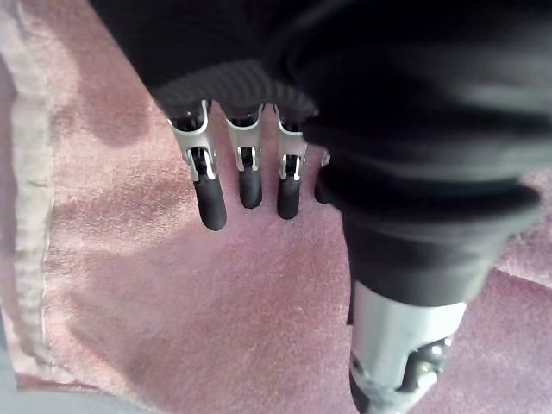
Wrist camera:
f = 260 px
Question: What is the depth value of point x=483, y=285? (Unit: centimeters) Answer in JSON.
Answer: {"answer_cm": 14.8}

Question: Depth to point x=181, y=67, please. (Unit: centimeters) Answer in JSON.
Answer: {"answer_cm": 7.1}

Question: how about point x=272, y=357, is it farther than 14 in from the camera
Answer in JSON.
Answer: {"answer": false}

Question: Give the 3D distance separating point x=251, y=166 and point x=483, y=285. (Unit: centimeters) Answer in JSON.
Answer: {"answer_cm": 14.6}

